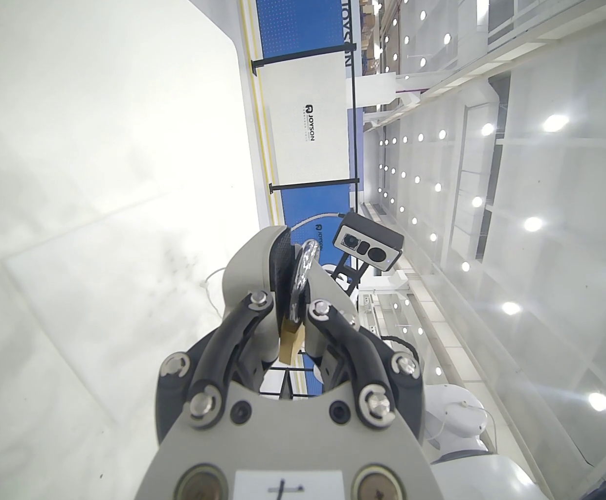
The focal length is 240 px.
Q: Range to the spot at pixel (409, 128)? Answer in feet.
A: Looks like 32.0 ft.
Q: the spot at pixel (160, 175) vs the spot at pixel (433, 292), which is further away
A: The spot at pixel (433, 292) is the more distant one.
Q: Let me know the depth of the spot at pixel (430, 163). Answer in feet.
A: The camera is 29.1 ft from the spot at pixel (430, 163).
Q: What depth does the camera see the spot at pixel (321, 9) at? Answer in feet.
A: Roughly 7.2 ft from the viewpoint.
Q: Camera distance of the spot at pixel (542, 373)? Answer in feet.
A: It's about 18.3 ft away.
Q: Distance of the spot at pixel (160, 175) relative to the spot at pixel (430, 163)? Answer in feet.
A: The distance is about 34.2 ft.
